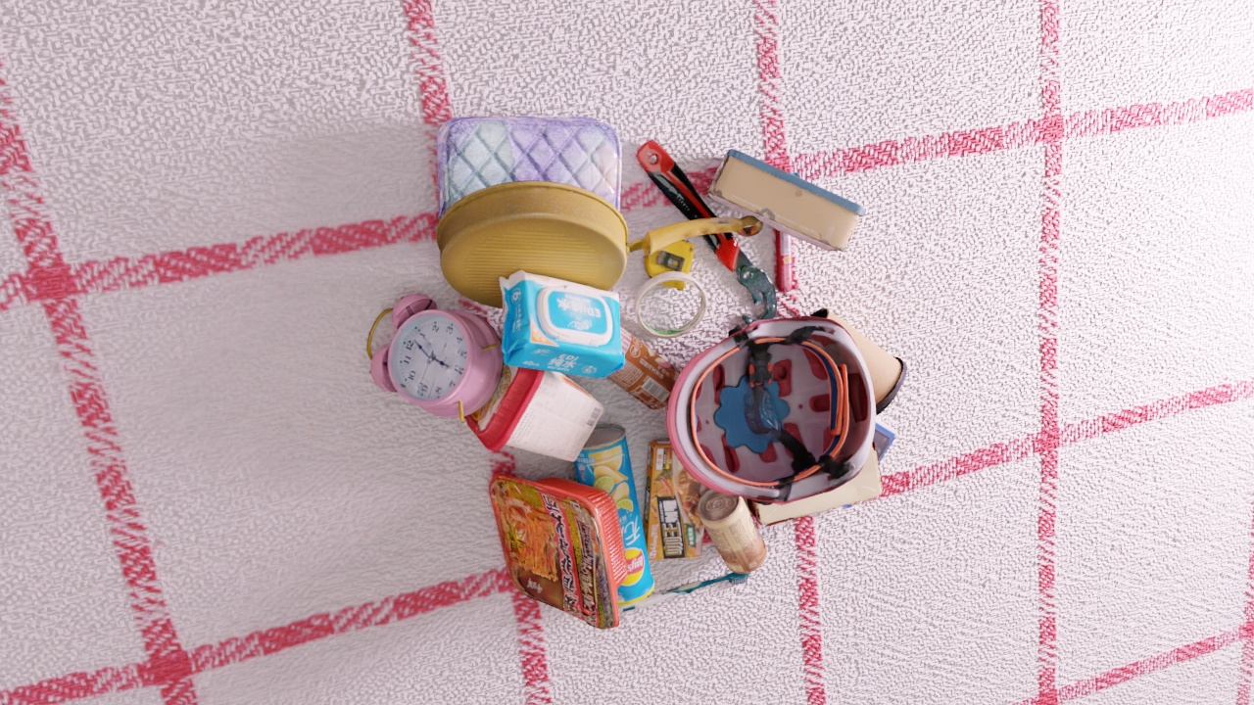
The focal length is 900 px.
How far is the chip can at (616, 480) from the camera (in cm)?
108.4
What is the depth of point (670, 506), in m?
1.117
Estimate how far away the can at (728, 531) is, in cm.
113.0
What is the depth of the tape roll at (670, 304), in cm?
105.8
